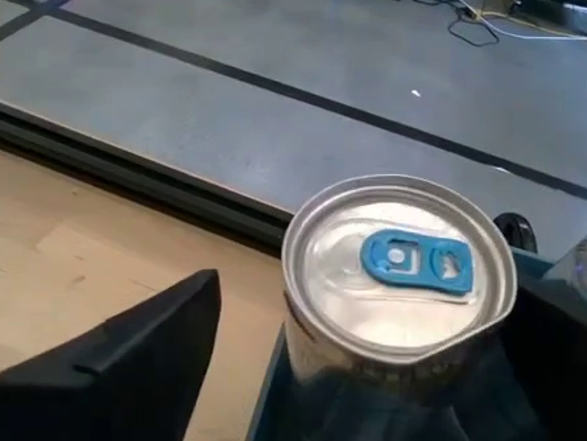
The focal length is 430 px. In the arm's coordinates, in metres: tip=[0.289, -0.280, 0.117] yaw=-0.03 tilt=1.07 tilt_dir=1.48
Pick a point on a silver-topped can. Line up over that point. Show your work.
Silver-topped can: at (399, 270)
Spot straight below the gripper: (366, 295)
Offset right in the picture ~ 0.004 m
Offset up in the picture ~ -0.004 m
Picture right, in the arm's axes = (cos(yaw), sin(yaw)) = (cos(-0.03), sin(-0.03)) = (1.000, -0.030)
Picture up, in the arm's axes = (-sin(yaw), cos(yaw)) = (0.030, 1.000)
Move = offset right * picture right + offset up * picture up = 0.004 * (1.000, -0.030) + (-0.004) * (0.030, 1.000) = (0.004, -0.004) m
Target = tip + move = (0.289, -0.280) + (0.004, -0.004) = (0.293, -0.284) m
Length of the move = sqrt(0.004**2 + (-0.004)**2) = 0.006 m
Already lined up (within 0.02 m)? 0.006 < 0.02, so yes
